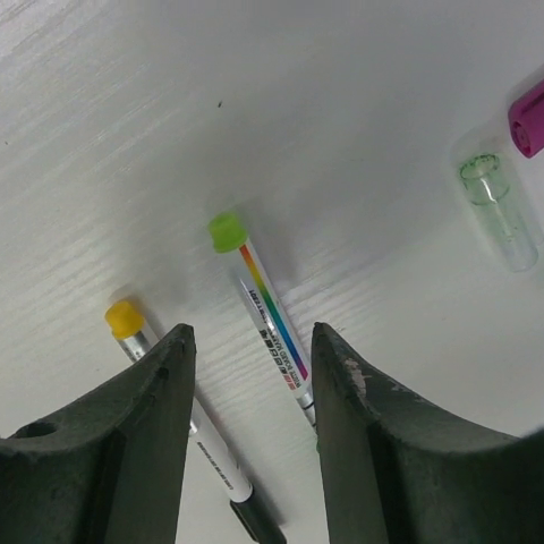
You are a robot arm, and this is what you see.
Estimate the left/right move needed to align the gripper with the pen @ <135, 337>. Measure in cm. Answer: 3.6 cm left, more or less.
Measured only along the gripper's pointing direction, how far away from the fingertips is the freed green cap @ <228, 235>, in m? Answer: About 0.018 m.
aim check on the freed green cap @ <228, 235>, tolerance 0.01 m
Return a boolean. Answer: False
